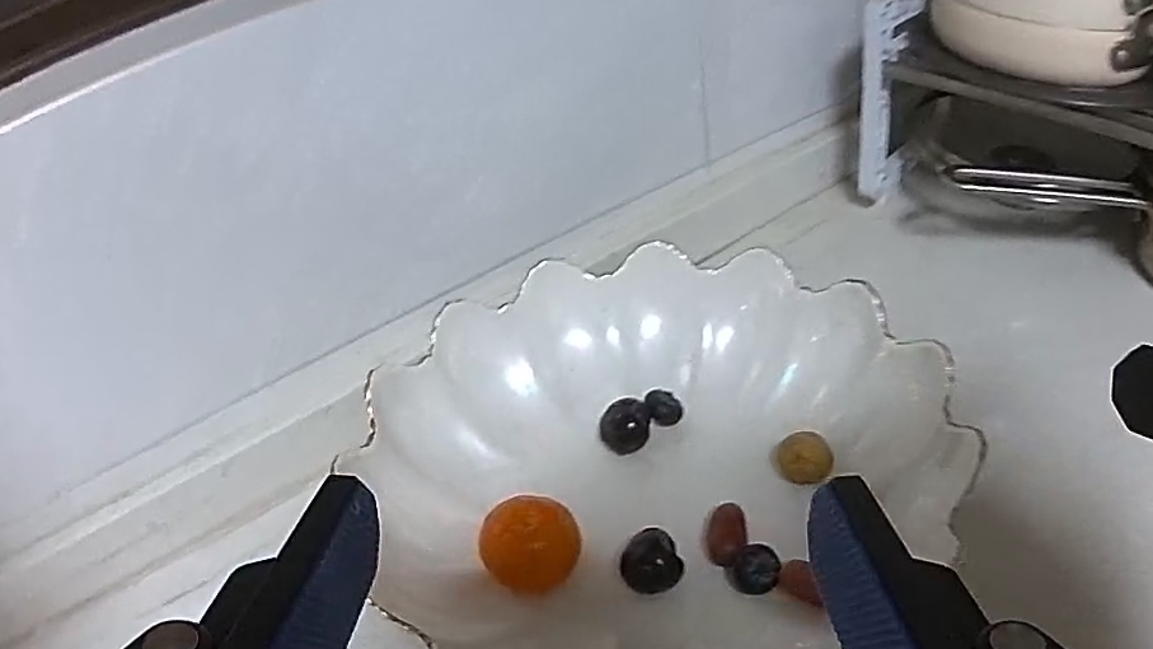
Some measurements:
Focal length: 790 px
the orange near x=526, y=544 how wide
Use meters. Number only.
0.044
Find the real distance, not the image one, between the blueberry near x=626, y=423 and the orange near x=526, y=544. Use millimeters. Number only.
90
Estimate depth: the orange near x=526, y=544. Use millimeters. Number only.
317
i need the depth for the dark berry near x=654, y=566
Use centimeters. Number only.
31.3
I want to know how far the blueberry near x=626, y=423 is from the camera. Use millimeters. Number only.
384
